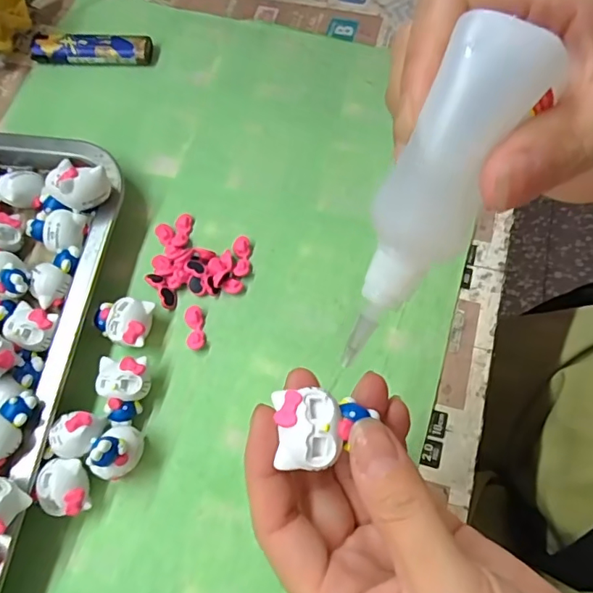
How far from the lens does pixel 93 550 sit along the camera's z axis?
23.7cm

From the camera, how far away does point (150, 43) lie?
33.4cm

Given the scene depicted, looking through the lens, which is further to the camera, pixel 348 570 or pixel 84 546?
pixel 84 546

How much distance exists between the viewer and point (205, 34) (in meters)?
0.344

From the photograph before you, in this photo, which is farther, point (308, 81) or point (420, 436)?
point (308, 81)

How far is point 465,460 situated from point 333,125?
0.209m

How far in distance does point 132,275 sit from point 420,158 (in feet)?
0.668

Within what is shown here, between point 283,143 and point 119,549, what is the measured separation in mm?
241

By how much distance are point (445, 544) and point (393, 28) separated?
324 millimetres

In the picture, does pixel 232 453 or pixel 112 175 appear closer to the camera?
pixel 232 453

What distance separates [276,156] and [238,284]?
0.090 meters

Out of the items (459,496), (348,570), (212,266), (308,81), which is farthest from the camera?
(308,81)

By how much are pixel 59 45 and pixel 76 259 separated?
16.5 cm

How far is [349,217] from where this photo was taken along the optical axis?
29.0 centimetres

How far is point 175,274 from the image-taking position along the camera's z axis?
27.3 cm

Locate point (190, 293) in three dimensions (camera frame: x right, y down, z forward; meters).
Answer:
(-0.059, -0.002, 0.277)

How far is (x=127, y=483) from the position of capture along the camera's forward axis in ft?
0.807

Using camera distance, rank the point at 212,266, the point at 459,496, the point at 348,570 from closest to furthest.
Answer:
the point at 348,570 → the point at 459,496 → the point at 212,266

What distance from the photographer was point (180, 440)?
0.829 ft

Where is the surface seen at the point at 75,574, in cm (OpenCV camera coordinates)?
(-10.4, 13.0, 23.4)

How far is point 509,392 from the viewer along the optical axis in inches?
15.44

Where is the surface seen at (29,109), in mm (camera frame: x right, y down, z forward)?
(-174, -122, 325)

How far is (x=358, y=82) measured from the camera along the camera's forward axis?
1.063 ft
